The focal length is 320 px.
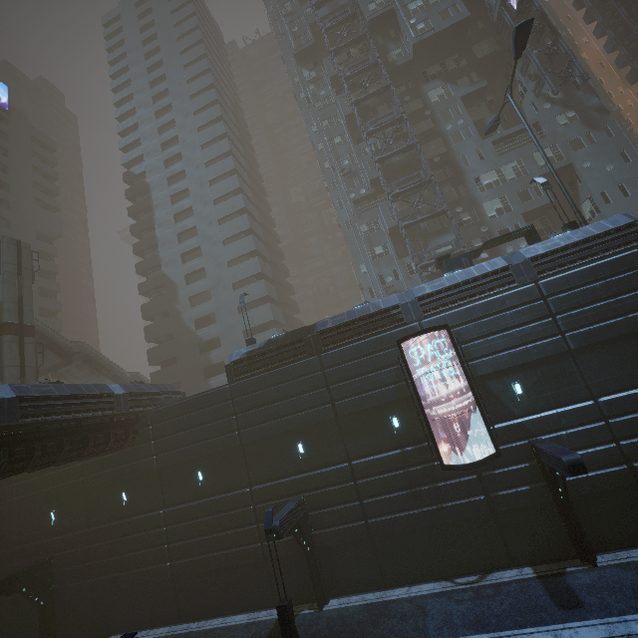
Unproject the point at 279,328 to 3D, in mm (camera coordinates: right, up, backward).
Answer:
(-4887, -1175, -39594)

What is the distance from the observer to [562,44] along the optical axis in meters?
30.1

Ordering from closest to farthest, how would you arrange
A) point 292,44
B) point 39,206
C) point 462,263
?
1. point 462,263
2. point 292,44
3. point 39,206

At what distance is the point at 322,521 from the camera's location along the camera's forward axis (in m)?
16.7

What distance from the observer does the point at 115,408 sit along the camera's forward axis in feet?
62.8

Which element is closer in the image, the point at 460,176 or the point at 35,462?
the point at 35,462

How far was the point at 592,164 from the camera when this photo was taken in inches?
1165

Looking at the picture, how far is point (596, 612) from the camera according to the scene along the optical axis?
10.9 metres

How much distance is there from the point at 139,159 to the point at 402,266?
41594 mm

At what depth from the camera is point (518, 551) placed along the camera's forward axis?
1444cm

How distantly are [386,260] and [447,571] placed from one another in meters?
25.6

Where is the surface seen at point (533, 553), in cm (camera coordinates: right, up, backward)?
(962, -1051, -1428)

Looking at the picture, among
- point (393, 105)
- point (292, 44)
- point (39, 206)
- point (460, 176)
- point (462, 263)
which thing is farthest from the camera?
point (39, 206)

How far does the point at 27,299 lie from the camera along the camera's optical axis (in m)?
27.3

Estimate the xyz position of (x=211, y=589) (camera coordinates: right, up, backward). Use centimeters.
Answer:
(-599, -1514, -1784)

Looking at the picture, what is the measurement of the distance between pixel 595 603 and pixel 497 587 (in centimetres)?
337

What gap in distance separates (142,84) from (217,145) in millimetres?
19843

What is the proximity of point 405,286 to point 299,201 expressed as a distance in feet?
165

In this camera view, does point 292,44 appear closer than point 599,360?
No

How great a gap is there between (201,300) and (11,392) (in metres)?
24.8

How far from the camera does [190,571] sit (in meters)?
18.1

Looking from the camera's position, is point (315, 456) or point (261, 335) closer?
point (315, 456)

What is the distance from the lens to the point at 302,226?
7312 centimetres
